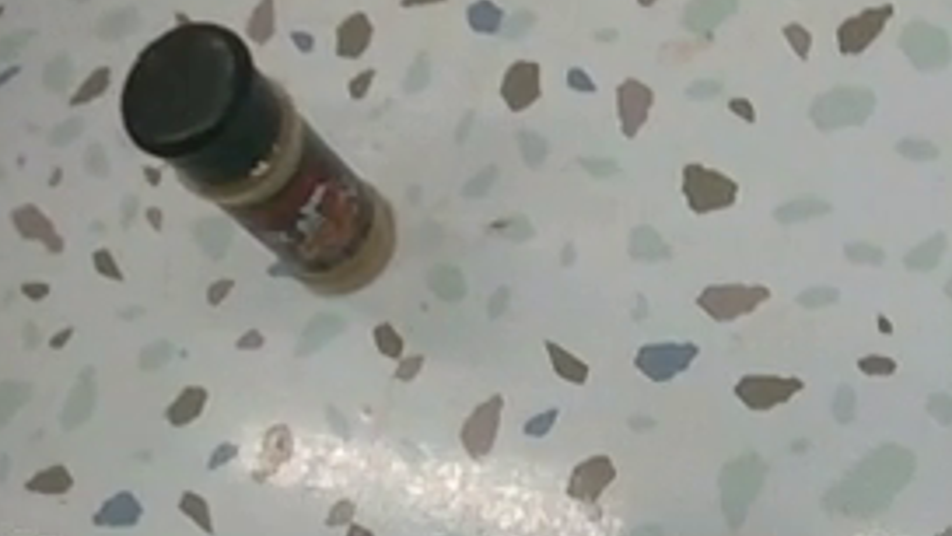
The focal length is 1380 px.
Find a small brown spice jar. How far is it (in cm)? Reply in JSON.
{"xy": [204, 110], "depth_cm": 36.6}
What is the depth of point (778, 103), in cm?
42.6
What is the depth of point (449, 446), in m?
0.429
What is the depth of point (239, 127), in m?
0.371
